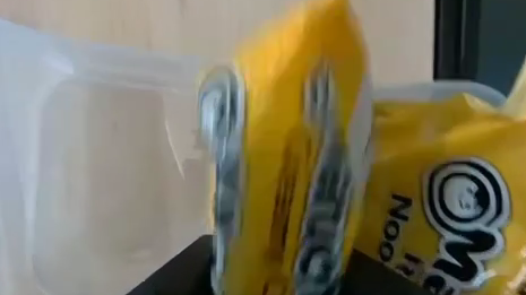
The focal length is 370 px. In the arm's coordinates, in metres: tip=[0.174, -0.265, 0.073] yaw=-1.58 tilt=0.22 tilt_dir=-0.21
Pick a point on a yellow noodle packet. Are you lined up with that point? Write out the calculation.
Yellow noodle packet: pixel (286, 187)
Going straight down, the gripper lands at: (271, 253)
Gap right in the picture ≈ -0.003 m
Gap up in the picture ≈ 0.025 m
Picture right, in the arm's axes = (cos(yaw), sin(yaw)) = (cos(-1.58), sin(-1.58)) = (-0.009, -1.000)
Picture up, in the arm's axes = (-sin(yaw), cos(yaw)) = (1.000, -0.009)
Move = gap right * picture right + gap up * picture up = -0.003 * (-0.009, -1.000) + 0.025 * (1.000, -0.009) = (0.025, 0.003) m
New position = tip + move = (0.174, -0.265) + (0.025, 0.003) = (0.199, -0.262) m
Length of the move = sqrt(0.025^2 + 0.003^2) = 0.025 m
Lined up (within 0.02 m)? 0.025 >= 0.02, so no
